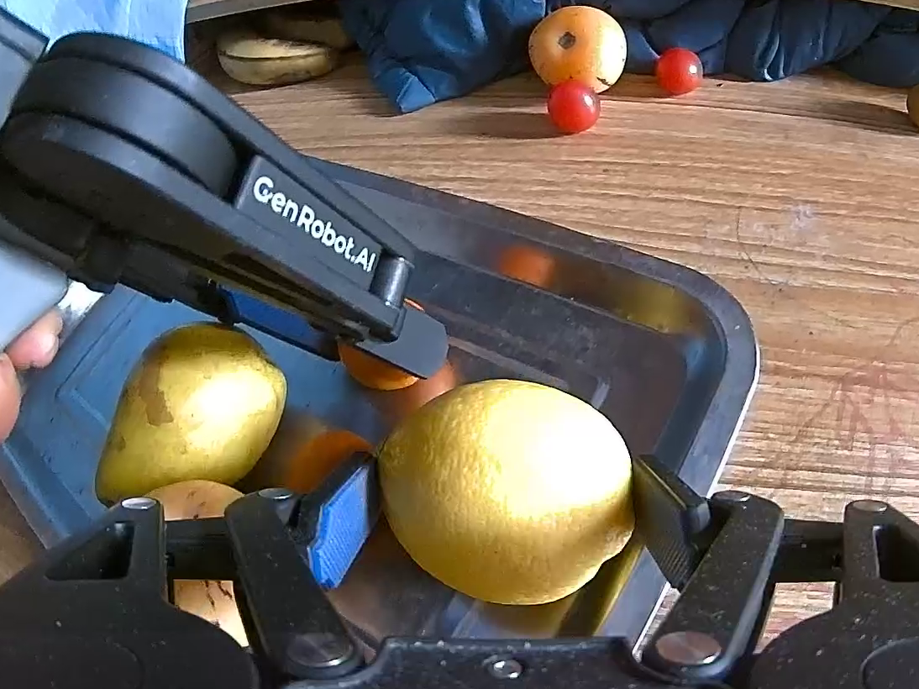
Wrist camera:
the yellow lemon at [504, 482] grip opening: 5cm
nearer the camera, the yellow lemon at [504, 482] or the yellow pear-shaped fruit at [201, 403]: the yellow lemon
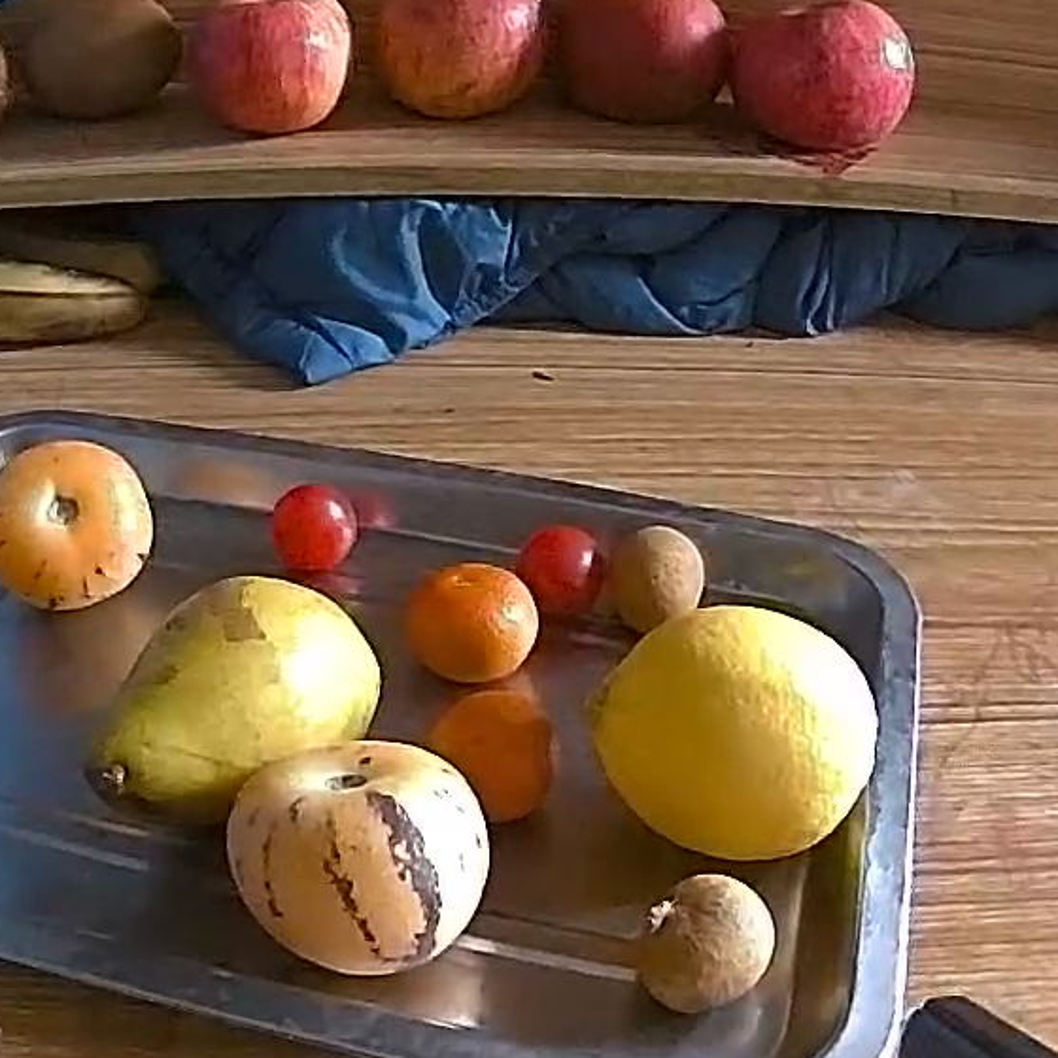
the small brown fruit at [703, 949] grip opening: 3cm
